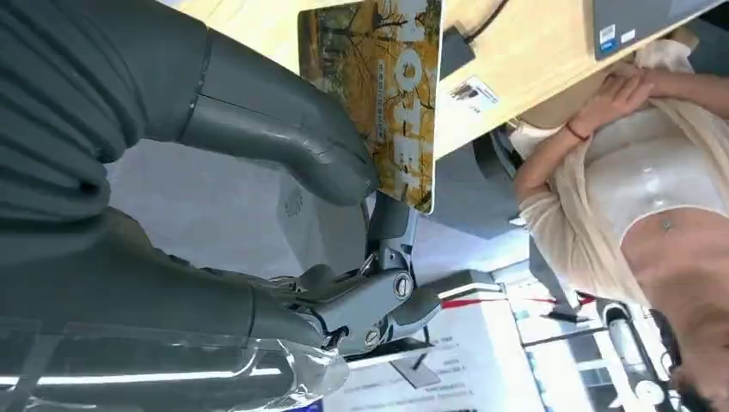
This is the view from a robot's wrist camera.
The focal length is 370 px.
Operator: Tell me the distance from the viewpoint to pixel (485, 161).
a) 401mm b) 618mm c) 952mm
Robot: c) 952mm
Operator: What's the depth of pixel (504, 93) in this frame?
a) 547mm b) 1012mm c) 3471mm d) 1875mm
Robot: a) 547mm
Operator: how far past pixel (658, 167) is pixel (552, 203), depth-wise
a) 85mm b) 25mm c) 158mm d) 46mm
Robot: c) 158mm
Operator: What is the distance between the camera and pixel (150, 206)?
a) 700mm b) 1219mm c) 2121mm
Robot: c) 2121mm
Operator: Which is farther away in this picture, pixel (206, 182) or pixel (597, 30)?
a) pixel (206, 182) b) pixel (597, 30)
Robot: a) pixel (206, 182)
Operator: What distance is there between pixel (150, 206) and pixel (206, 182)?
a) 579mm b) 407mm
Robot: b) 407mm
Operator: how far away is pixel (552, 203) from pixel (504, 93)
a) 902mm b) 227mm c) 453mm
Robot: c) 453mm
